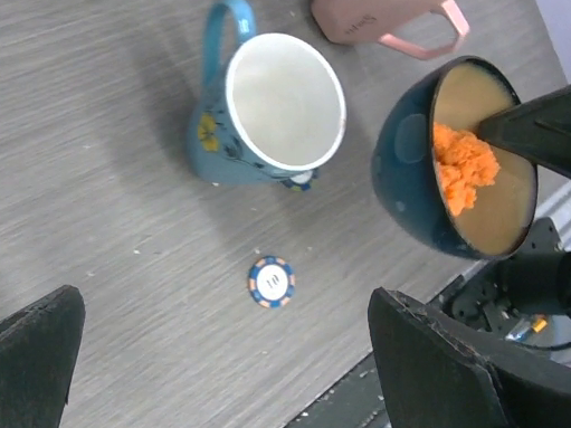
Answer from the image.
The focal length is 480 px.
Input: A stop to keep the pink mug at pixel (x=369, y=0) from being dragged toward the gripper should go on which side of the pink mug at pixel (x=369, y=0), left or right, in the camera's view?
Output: left
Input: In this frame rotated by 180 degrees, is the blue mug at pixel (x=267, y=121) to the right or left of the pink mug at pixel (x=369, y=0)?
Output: right
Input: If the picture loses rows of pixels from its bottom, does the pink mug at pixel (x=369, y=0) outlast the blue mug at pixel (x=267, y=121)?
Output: yes
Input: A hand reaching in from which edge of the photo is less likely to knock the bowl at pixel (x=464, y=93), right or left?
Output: left
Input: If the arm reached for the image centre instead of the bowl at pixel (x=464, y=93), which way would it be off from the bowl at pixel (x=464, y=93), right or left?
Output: left
